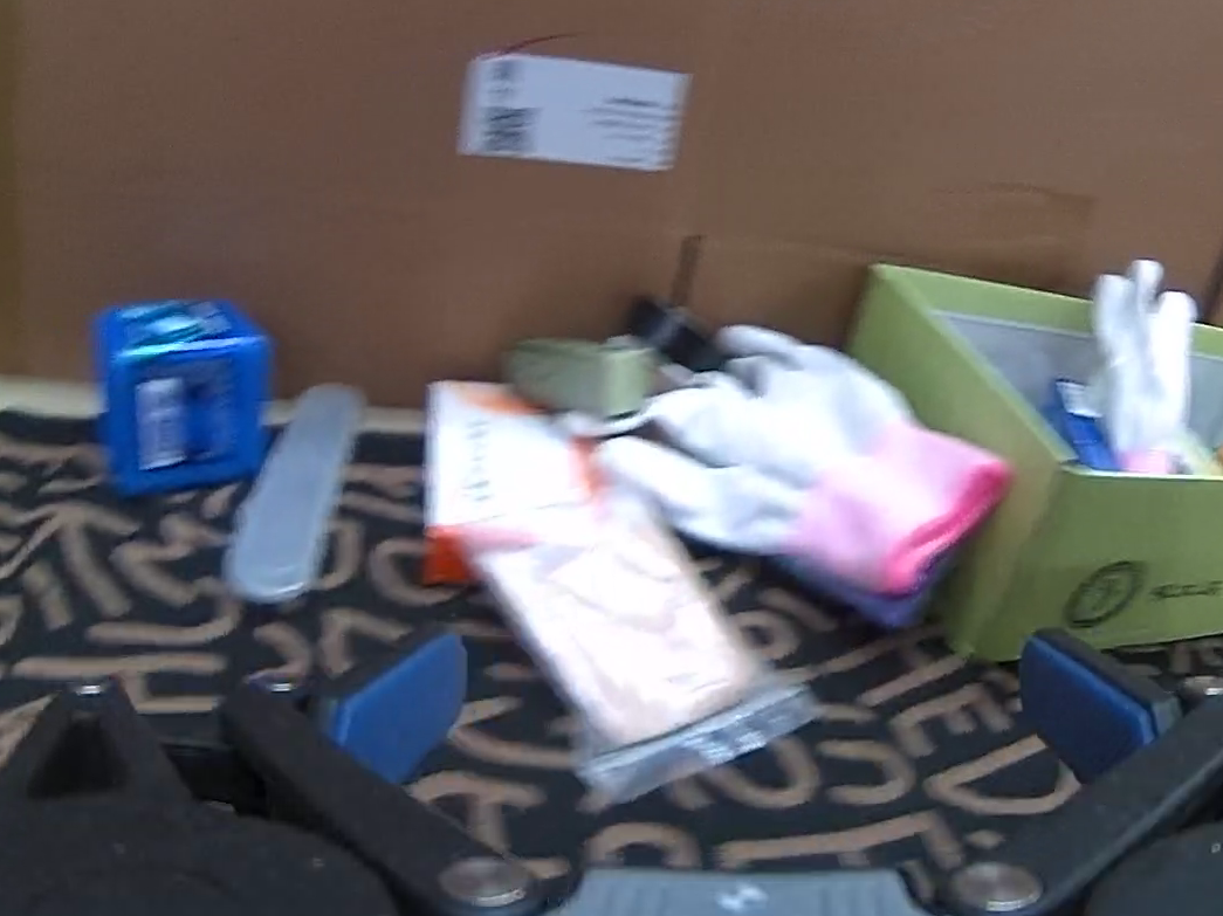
is the pink cuff at (875, 520) thinner than 3 cm across
(Y/N) Answer: N
Checking: how far is the blue cube box from my camera right now? (in cm) Tell me briefly. Answer: About 24.9 cm from the camera.
The pink cuff at (875, 520) to the blue cube box at (186, 372), how far? (in cm) Tell me briefly. Answer: Looks like 23.9 cm.
